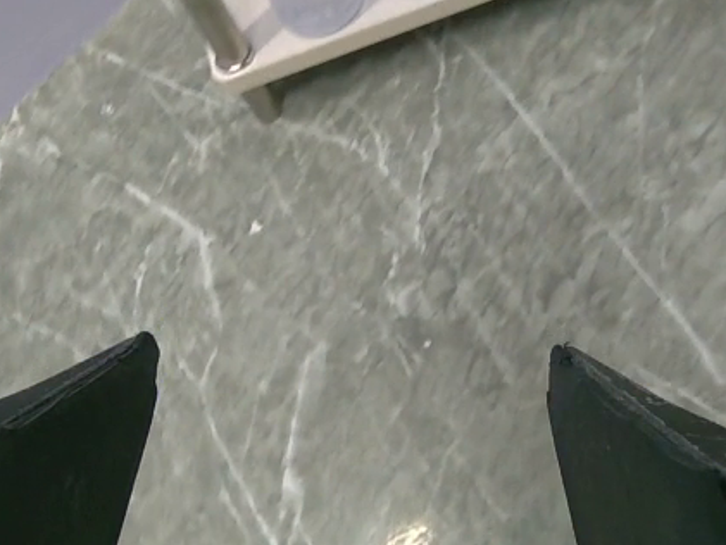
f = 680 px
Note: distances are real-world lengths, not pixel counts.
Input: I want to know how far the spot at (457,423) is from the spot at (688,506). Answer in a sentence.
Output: I get 333 millimeters.
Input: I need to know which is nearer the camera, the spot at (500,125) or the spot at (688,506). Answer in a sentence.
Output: The nearer one is the spot at (688,506).
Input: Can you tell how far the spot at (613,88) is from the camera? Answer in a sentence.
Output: I'd estimate 477 millimeters.
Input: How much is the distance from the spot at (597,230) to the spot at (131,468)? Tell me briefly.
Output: Looks like 367 millimeters.
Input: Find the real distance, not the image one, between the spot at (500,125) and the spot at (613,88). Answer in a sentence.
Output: I get 83 millimeters.
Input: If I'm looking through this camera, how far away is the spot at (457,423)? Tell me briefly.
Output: Maybe 408 millimeters.
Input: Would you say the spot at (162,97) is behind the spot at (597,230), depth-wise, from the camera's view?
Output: Yes.
